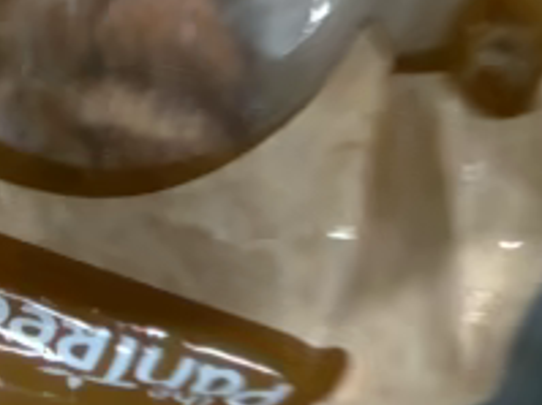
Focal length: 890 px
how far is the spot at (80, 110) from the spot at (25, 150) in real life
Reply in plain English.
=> About 11 millimeters, straight-line.
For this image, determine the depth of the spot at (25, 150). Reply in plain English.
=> Roughly 140 millimeters from the viewpoint.
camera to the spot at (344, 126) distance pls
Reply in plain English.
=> The spot at (344, 126) sits about 139 millimeters away.
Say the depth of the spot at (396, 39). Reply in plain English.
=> Depth: 143 millimeters.
